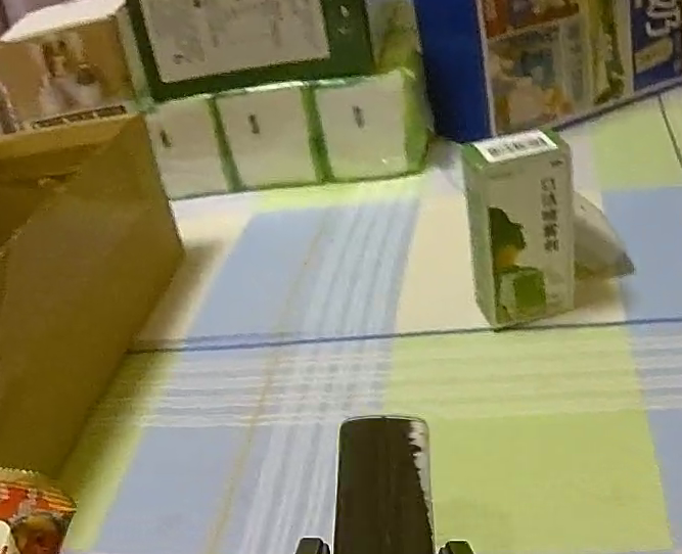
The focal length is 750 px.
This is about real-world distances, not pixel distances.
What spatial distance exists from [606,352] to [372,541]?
33.4cm

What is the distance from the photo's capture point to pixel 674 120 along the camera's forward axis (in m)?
0.689

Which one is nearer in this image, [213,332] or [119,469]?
[119,469]

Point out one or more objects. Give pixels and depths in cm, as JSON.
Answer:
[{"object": "black lighter", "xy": [385, 549], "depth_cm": 13.8}]

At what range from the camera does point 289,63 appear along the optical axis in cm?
63.1

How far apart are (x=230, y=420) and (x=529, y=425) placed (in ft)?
0.573

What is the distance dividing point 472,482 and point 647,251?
241mm

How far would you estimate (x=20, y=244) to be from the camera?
0.409m

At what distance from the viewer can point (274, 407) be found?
452 millimetres

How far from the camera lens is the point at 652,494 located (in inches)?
13.56

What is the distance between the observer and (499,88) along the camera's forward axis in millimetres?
644

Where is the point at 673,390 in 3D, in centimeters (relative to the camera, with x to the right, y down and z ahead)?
(18.7, 6.1, 40.1)

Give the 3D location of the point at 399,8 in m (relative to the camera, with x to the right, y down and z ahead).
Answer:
(0.056, -0.276, 0.752)

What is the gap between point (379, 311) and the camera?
514 mm

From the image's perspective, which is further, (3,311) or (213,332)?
(213,332)

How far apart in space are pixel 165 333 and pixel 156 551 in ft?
0.644

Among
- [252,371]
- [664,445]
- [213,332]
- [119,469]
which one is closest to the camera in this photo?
[664,445]

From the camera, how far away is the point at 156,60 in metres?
0.644
